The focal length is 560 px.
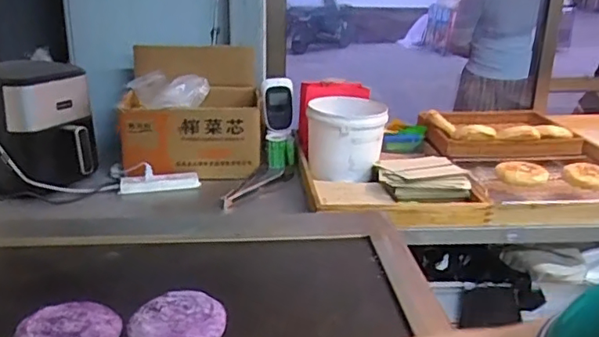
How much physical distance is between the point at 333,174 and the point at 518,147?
0.485 m

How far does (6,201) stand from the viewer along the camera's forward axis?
4.111ft

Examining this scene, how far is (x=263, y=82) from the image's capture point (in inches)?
65.10

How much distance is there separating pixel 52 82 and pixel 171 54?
1.221 ft

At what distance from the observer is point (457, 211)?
1247mm

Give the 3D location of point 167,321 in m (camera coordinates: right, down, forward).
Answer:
(-0.160, 0.185, 0.684)

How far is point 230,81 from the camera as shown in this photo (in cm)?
158.4

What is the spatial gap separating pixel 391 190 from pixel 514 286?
38.4 centimetres

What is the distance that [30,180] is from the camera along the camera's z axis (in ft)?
4.431

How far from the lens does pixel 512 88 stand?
2065 mm

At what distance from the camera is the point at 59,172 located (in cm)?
143.3

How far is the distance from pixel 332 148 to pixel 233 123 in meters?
0.266

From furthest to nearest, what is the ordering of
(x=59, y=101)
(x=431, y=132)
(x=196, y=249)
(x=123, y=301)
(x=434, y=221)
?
(x=431, y=132)
(x=59, y=101)
(x=434, y=221)
(x=196, y=249)
(x=123, y=301)

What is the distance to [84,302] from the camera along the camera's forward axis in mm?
717

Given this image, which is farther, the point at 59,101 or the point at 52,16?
the point at 52,16

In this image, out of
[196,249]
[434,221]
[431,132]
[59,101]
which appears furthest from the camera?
[431,132]

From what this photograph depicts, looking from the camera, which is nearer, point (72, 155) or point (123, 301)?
point (123, 301)

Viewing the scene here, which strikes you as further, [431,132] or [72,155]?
[431,132]

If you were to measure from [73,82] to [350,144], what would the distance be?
0.695 m

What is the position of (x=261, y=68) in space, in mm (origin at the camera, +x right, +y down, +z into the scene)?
(-118, -307, 1722)

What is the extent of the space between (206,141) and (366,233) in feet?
2.139

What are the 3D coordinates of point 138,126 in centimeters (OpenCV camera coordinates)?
(-41.2, -10.8, 143.7)

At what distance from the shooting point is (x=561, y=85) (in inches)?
63.87
